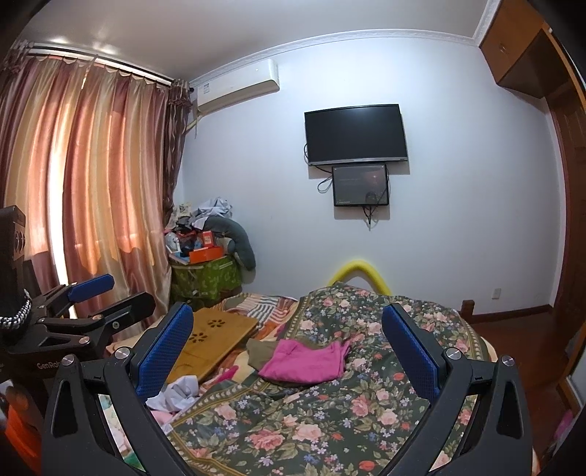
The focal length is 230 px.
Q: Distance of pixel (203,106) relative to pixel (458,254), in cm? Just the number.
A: 262.2
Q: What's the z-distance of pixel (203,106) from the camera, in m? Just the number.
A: 1.852
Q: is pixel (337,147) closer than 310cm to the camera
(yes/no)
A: Yes.
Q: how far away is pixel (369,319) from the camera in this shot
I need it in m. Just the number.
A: 0.772
